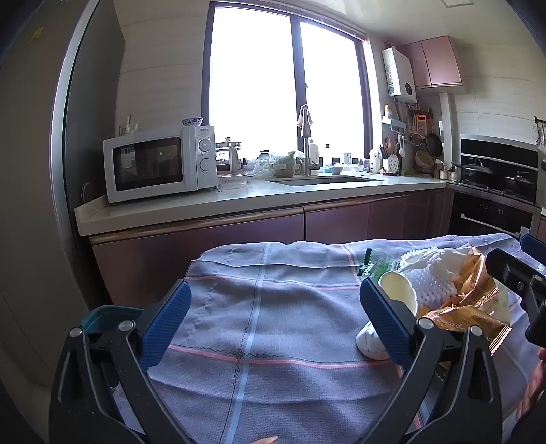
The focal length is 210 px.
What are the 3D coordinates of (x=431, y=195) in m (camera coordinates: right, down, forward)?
(1.093, -0.174, 1.169)

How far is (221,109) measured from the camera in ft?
3.814

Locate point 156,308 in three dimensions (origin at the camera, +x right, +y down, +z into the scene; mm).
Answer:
(-53, 39, 76)

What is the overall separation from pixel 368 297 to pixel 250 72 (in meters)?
1.508

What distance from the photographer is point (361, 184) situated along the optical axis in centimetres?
87.0

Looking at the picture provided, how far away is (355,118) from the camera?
1619 millimetres

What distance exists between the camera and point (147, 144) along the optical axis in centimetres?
63.1

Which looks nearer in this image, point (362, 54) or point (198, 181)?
point (198, 181)

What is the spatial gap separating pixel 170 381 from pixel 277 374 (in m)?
0.109

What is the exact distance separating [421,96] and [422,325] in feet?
8.393

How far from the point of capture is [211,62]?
1040 millimetres

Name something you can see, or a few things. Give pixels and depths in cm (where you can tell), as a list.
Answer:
- microwave [154,164]: 66.3 cm
- sink [324,179]
- kitchen counter [239,202]: 62.5 cm
- paper cup [398,290]: 18.6 cm

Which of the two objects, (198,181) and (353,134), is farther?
(353,134)

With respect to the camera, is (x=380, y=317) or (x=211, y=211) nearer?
(x=380, y=317)

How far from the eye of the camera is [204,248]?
0.608 metres

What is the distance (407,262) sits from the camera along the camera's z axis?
0.253 m

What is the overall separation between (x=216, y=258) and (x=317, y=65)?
168.9 centimetres

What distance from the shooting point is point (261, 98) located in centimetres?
124.5
